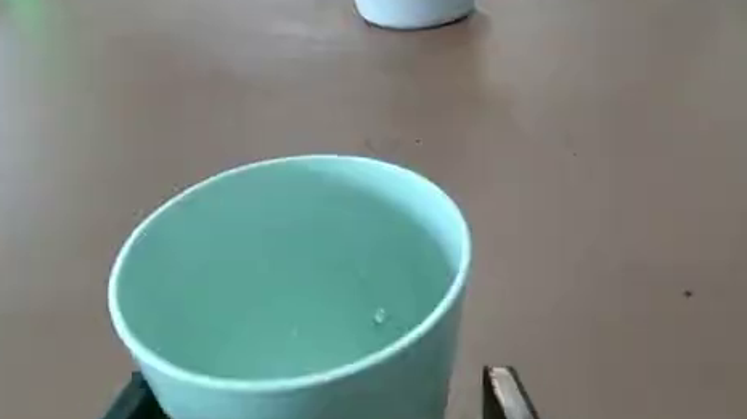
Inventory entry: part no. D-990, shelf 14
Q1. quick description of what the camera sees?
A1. A pale green cup is in the foreground at the gripper over a brown surface, with the bottom of a white object at the top edge.

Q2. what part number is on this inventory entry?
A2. The part number is D-990.

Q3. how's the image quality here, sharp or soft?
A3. Soft and a bit blurry

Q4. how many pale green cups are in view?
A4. There is one pale green cup.

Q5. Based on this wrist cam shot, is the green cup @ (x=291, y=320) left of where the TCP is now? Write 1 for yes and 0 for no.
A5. 1

